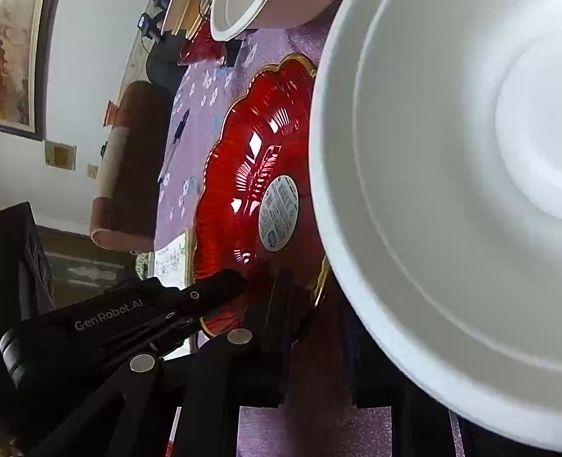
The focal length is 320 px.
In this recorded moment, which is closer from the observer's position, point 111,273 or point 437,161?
point 437,161

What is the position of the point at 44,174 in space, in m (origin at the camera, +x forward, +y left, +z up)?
(2.182, 2.078, 0.406)

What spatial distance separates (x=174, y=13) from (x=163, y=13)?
1.232 meters

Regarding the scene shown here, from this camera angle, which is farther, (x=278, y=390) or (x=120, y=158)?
(x=120, y=158)

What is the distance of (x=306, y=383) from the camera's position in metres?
0.139

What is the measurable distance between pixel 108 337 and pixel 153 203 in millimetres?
1376

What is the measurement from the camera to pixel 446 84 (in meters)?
0.078

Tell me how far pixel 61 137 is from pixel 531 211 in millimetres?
2585

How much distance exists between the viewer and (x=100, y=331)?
9.9 centimetres

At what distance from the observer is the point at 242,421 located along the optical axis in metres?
0.190

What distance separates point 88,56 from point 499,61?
2023 millimetres

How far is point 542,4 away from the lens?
2.09 inches

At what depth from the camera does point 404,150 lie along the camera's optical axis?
0.076 meters

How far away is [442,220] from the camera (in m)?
0.070

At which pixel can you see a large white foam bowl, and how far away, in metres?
(547, 173), 0.062 metres

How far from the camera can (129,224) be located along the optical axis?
1261 millimetres

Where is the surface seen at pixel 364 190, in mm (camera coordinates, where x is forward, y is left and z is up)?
(71, -19, 9)

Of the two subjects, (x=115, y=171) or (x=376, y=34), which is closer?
(x=376, y=34)
